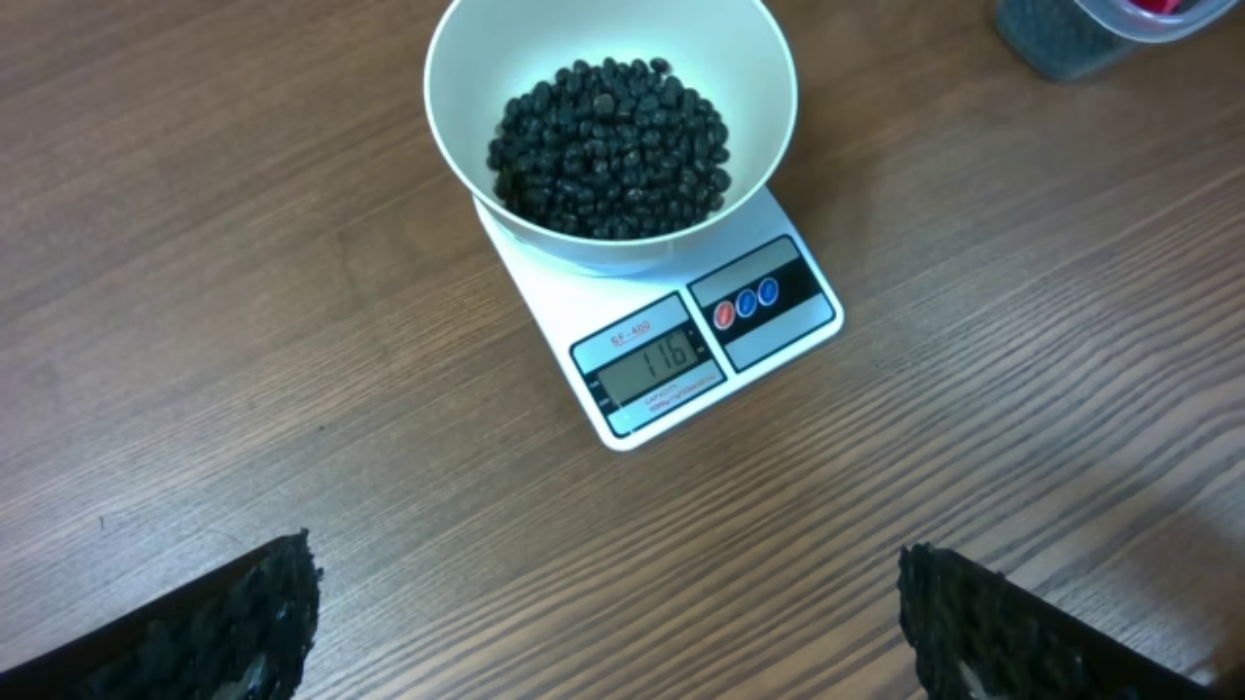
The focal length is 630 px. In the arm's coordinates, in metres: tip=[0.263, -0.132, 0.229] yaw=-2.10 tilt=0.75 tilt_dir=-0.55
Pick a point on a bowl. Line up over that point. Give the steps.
Bowl: pixel (502, 39)
Going straight down, the gripper lands at: (612, 550)
Offset right in the image ≈ -0.061 m
Offset up in the image ≈ 0.247 m
Image right, in the arm's axes = (cos(yaw), sin(yaw)) = (cos(-2.10), sin(-2.10)) = (-0.505, -0.863)
Image up, in the arm's axes = (-sin(yaw), cos(yaw)) = (0.863, -0.505)
Move = offset right × image right + offset up × image up = -0.061 × (-0.505, -0.863) + 0.247 × (0.863, -0.505) = (0.244, -0.072) m
New position = tip + move = (0.263, -0.132) + (0.244, -0.072) = (0.507, -0.204) m
Length of the move = √(0.244² + (-0.072)²) = 0.254 m
Lined up before the move (within 0.02 m)? 0.254 ≥ 0.02, so no
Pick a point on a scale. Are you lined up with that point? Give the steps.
Scale: pixel (668, 337)
Going straight down, the gripper lands at: (612, 550)
Offset right in the image ≈ 0.027 m
Offset up in the image ≈ 0.108 m
Image right, in the arm's axes = (cos(yaw), sin(yaw)) = (cos(-2.10), sin(-2.10)) = (-0.505, -0.863)
Image up, in the arm's axes = (-sin(yaw), cos(yaw)) = (0.863, -0.505)
Move = offset right × image right + offset up × image up = 0.027 × (-0.505, -0.863) + 0.108 × (0.863, -0.505) = (0.080, -0.078) m
New position = tip + move = (0.263, -0.132) + (0.080, -0.078) = (0.343, -0.210) m
Length of the move = √(0.080² + (-0.078)²) = 0.112 m
Lined up (within 0.02 m)? 0.112 ≥ 0.02, so no
